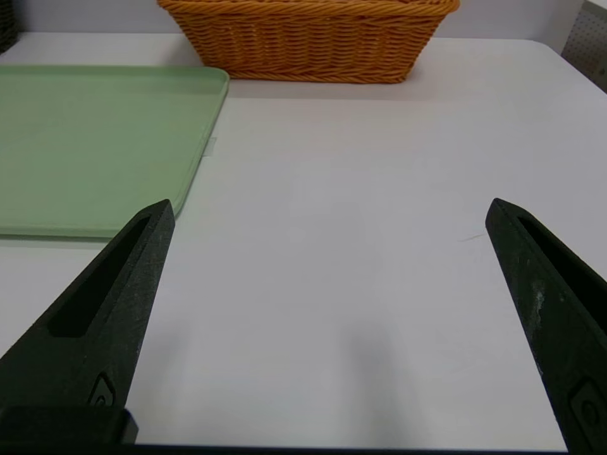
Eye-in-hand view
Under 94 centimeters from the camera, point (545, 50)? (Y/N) Y.
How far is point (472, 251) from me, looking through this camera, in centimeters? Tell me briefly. Along the camera's viewing axis, point (472, 251) is 25.7 centimeters out.
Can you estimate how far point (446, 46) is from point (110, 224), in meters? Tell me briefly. A straight line from point (110, 224) to point (446, 46) would be 0.485 meters long.
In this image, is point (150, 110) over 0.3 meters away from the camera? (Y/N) Y.
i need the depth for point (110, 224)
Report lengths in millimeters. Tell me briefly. The depth of point (110, 224) is 270 millimeters.
